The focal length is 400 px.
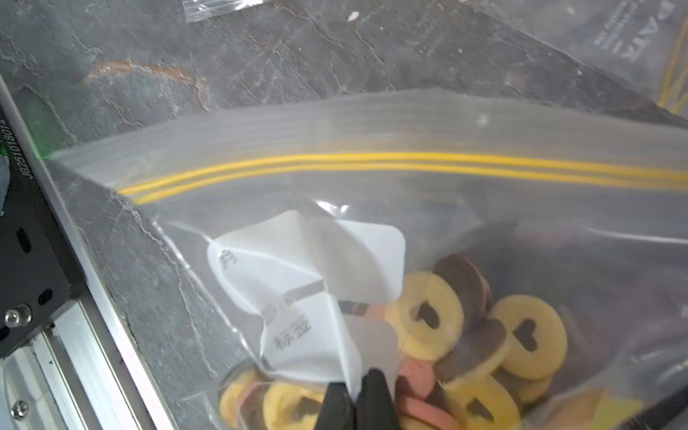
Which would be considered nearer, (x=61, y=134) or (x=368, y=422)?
(x=368, y=422)

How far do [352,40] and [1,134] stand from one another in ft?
0.731

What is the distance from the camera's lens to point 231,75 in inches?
8.80

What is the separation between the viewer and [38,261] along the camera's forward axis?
0.773 feet

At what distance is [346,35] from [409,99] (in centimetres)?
4.8

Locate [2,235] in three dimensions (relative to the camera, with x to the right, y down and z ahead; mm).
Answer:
(-201, 10, 241)

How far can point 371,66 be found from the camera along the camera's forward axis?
20.6 centimetres

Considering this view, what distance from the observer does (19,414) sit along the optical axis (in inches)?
9.52

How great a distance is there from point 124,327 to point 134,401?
0.038 meters

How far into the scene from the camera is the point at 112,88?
0.791 ft

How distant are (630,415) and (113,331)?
257mm

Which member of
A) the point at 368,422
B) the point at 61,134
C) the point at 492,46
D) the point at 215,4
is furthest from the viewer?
the point at 61,134

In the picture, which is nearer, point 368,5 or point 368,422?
point 368,422

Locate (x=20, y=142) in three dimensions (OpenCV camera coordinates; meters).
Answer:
(-0.204, -0.044, 0.254)

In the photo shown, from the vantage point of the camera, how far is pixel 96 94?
0.244 m

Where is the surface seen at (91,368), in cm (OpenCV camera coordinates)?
(-14.3, 8.0, 23.7)

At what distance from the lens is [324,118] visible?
210 millimetres

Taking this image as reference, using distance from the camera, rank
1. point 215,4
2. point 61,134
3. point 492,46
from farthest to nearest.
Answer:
point 61,134 > point 215,4 > point 492,46

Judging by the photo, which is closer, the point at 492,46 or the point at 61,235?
the point at 492,46

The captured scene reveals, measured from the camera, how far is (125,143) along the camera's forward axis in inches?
9.34

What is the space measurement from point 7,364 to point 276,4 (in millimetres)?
250

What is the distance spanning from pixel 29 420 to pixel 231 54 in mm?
226

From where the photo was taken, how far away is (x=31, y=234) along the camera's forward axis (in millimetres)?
237
